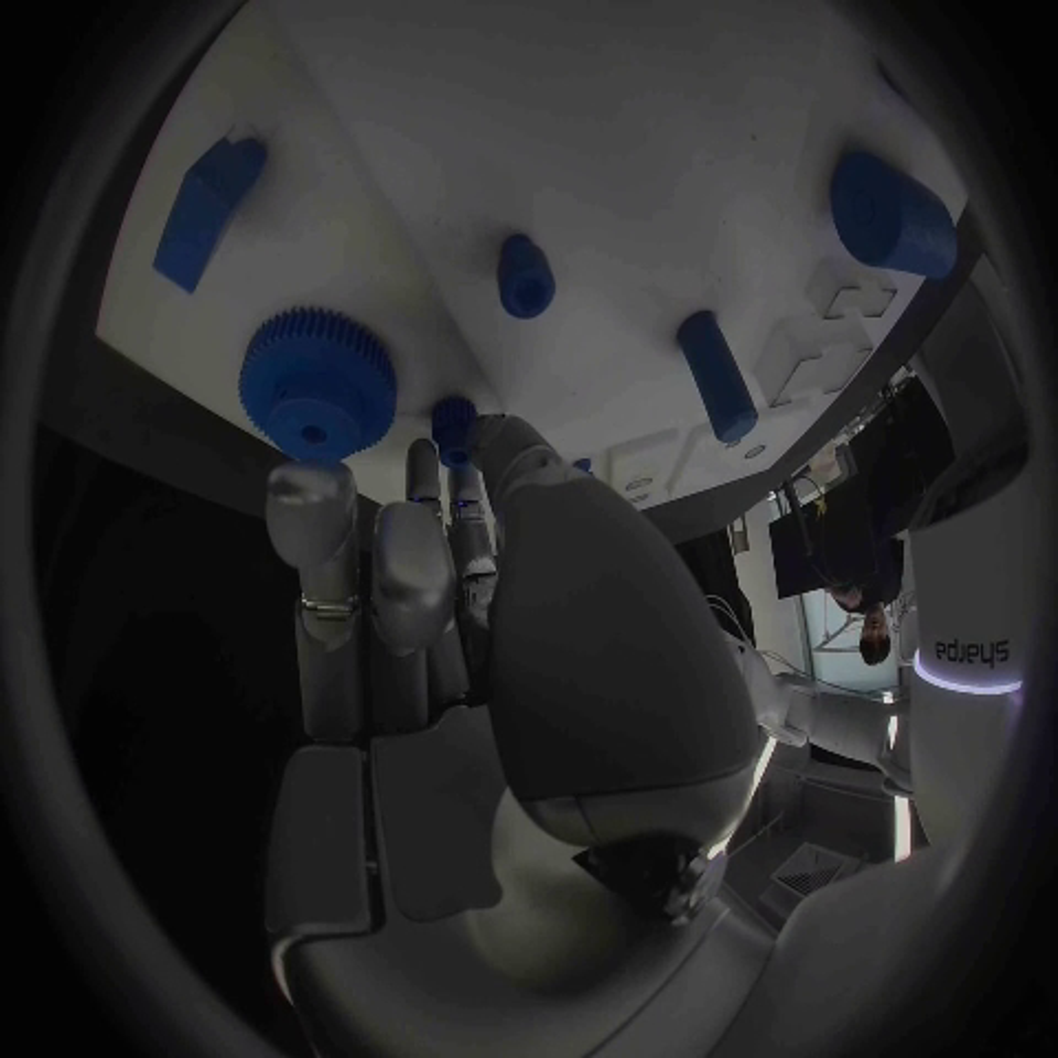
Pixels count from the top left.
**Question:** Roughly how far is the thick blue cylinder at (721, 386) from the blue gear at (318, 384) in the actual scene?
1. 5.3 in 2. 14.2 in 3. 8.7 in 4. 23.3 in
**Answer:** 1

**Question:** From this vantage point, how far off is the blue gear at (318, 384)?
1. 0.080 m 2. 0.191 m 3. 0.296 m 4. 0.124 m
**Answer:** 1

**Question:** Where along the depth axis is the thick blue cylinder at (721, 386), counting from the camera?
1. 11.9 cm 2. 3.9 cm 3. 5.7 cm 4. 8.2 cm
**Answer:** 4

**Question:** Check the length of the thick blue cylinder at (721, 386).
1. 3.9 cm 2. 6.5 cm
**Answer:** 1

